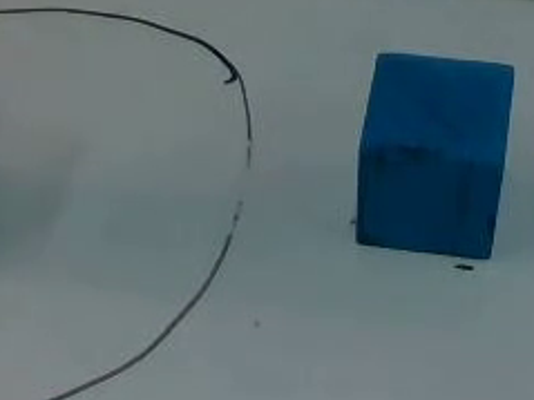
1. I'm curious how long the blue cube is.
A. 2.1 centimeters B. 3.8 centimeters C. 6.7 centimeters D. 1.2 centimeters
C
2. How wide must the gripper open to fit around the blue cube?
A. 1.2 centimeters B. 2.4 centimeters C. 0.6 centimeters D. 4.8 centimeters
D
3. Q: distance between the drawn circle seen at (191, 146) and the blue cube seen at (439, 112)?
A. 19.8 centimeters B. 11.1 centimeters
B
